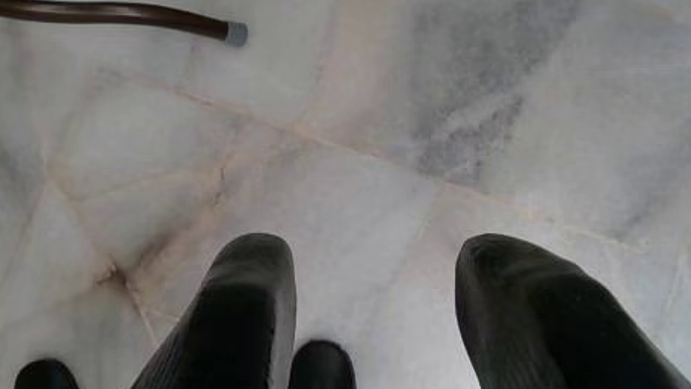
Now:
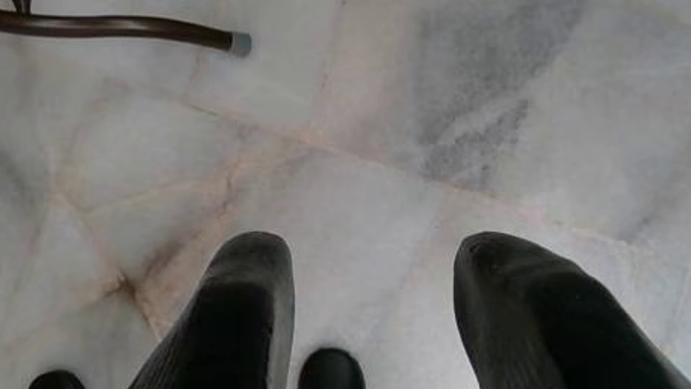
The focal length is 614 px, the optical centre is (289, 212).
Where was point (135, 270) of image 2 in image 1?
[126, 259]
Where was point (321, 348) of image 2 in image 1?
[311, 341]
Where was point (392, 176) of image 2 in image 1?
[386, 170]
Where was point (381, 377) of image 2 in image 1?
[371, 370]
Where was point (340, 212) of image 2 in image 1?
[334, 205]
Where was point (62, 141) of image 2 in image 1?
[55, 129]
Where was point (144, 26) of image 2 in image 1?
[140, 13]
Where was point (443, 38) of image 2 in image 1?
[440, 33]
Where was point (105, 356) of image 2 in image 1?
[94, 345]
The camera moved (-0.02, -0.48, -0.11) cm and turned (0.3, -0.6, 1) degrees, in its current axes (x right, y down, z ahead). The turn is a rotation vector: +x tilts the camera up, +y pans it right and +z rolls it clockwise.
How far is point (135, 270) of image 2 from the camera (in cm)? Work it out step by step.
Match in image 1: (126, 259)
Lens distortion: small
Corrected for the turn = (126, 259) rotated by (-0.3, 0.6, -1) degrees = (134, 265)
Shift in y = 265 - 270 = -5 px, too small to triangulate
Estimated depth ~ 68.2 cm
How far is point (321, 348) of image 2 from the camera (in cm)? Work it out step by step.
Match in image 1: (311, 341)
Lens distortion: small
Corrected for the turn = (311, 341) rotated by (-0.3, 0.6, -1) degrees = (320, 344)
Shift in y = 344 - 348 = -4 px, too small to triangulate
Estimated depth ~ 65.0 cm
